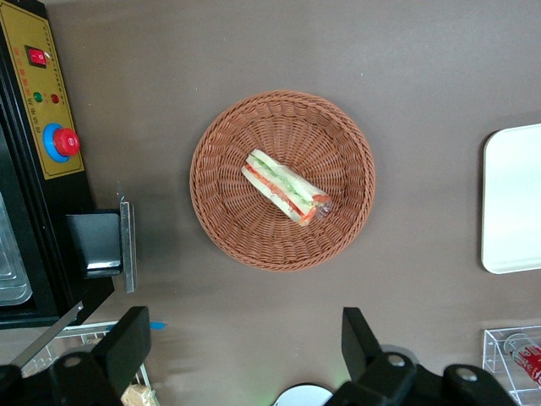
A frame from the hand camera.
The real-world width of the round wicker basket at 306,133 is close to 29 centimetres.
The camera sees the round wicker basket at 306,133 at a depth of 53 centimetres.
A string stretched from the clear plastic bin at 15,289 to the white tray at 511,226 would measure 83 centimetres.
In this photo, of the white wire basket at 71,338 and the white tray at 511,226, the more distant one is the white wire basket.
